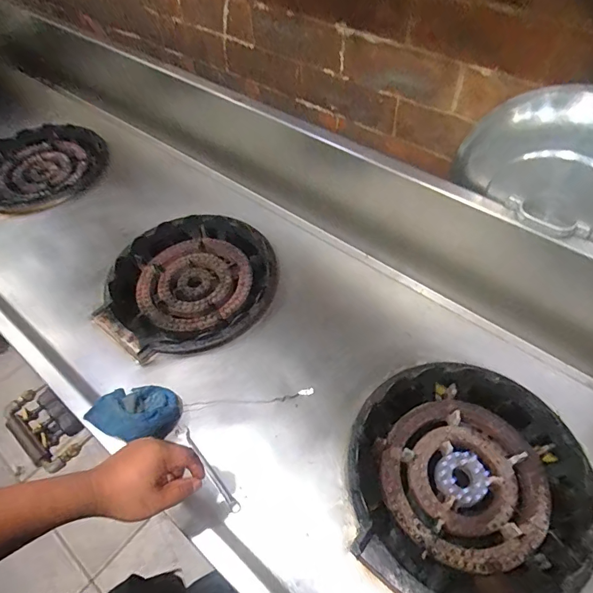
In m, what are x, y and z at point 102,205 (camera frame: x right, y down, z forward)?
(-0.440, -0.206, 0.939)

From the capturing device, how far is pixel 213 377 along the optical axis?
2.319 feet

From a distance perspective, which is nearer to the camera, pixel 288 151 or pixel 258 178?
pixel 288 151

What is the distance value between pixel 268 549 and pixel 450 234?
61.2 centimetres

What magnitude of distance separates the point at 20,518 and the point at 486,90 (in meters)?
0.778

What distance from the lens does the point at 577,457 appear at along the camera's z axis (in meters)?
0.593

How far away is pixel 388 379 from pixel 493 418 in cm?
17.8

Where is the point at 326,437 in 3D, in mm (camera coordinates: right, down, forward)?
(46, 221, 647)

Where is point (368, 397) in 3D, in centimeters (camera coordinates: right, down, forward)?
(11.4, 16.1, 65.9)

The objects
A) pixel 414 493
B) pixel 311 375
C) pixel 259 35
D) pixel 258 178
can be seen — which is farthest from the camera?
pixel 258 178

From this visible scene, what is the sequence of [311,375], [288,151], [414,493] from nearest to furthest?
[414,493]
[311,375]
[288,151]

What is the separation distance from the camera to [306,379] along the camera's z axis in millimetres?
697

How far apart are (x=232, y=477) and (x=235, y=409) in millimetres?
104

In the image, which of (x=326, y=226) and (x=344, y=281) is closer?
(x=344, y=281)

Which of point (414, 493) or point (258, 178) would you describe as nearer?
point (414, 493)

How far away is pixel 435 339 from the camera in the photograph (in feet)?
2.365

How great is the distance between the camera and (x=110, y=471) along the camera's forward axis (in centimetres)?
44.2

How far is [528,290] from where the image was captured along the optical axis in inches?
29.46

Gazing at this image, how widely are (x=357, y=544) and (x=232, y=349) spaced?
0.358 m

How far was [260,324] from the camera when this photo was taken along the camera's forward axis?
0.761 meters

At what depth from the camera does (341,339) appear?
72.6 centimetres

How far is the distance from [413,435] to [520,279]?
0.343 meters

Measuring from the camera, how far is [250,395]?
685mm
